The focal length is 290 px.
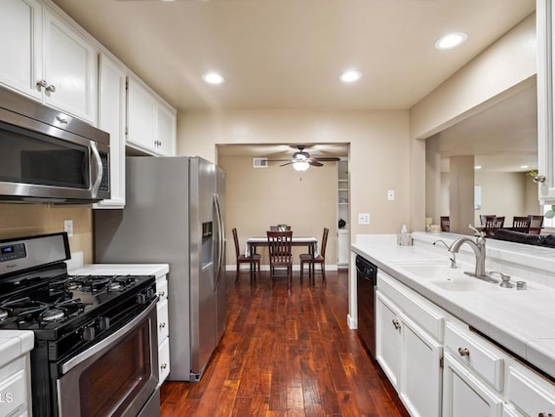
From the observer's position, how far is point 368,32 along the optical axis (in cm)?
179

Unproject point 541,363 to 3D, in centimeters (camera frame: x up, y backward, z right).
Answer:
(-46, -86, 78)

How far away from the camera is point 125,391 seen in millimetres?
1494

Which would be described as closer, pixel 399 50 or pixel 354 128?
pixel 399 50

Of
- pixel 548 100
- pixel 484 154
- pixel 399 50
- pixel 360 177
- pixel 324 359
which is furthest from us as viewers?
pixel 484 154

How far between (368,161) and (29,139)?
2769mm

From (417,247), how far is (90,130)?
2851mm

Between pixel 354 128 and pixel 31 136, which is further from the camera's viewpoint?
pixel 354 128

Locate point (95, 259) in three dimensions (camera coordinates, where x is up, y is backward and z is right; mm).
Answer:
(-388, -2273, -1391)

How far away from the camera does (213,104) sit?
9.79 ft

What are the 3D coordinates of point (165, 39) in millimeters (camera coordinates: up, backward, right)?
(1073, -1884, -712)

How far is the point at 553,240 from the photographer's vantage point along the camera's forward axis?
267cm

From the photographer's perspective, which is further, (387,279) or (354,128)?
(354,128)

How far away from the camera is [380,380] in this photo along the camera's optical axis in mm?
2190

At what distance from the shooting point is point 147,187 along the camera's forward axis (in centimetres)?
222

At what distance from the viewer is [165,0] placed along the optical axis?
59.5 inches

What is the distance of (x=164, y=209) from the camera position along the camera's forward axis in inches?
87.0

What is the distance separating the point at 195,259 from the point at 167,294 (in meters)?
0.32

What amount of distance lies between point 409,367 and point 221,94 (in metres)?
2.58

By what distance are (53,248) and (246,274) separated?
166 inches

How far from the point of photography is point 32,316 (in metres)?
1.17

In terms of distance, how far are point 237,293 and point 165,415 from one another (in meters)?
2.63

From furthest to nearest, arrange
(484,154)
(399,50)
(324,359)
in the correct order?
(484,154) > (324,359) > (399,50)
